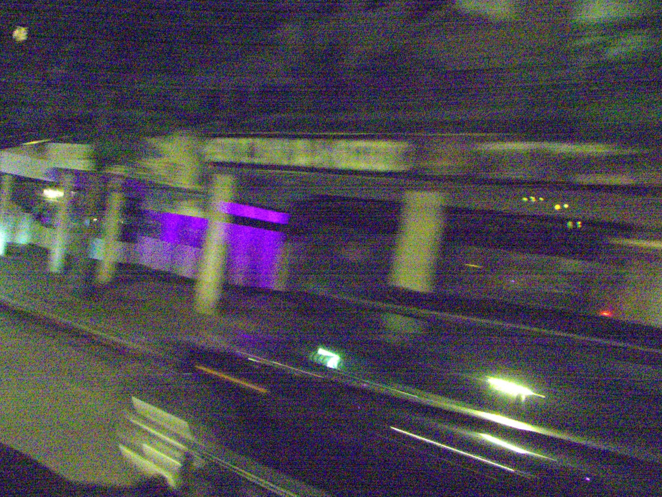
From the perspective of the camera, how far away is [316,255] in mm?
9021

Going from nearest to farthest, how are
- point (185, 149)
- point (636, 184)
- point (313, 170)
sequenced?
point (636, 184) < point (313, 170) < point (185, 149)

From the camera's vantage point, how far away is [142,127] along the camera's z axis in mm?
6779

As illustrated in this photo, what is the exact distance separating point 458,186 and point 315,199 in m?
3.97

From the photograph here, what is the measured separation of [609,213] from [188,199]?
9.49 meters

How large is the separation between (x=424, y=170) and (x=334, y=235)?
345 cm

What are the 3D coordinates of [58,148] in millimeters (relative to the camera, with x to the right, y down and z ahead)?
(-7061, -2478, 10309)

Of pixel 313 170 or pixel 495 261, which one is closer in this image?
pixel 313 170

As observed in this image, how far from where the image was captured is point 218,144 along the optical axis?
7592 mm

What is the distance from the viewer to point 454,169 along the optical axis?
5.52 m

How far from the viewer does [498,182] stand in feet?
17.3

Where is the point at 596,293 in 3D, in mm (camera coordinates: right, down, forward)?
(4123, 683, 6558)

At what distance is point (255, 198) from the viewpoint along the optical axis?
439 inches

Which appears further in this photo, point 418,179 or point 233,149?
point 233,149

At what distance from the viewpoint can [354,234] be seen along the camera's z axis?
8.63m

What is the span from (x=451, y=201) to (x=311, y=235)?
308 cm

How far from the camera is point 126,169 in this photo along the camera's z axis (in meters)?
9.55

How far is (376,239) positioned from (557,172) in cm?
388

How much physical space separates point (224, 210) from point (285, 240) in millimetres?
3779

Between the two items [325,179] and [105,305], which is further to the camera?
[105,305]

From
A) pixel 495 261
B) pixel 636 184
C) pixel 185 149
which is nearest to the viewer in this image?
pixel 636 184

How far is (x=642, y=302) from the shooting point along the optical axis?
6.28 meters

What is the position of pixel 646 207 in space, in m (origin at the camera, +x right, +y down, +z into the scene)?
(3.79, -0.47, 5.13)
